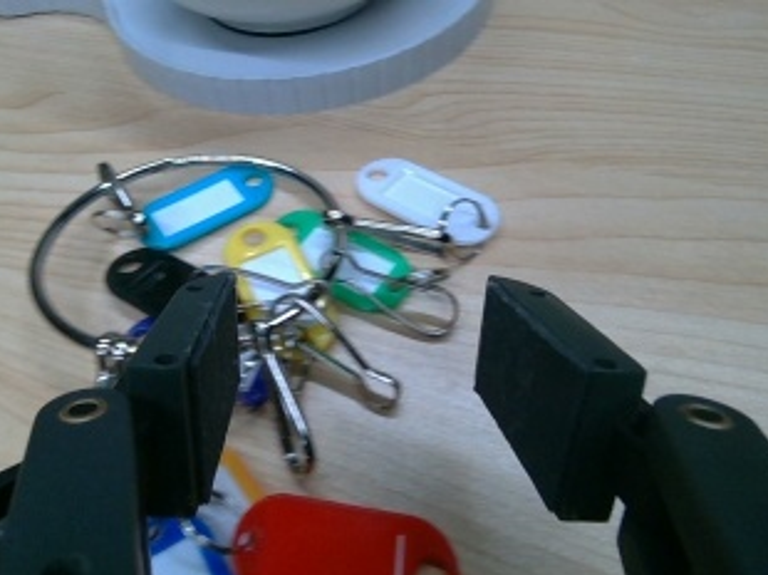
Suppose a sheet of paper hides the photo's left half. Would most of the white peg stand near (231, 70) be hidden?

yes

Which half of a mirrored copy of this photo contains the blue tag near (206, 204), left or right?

right

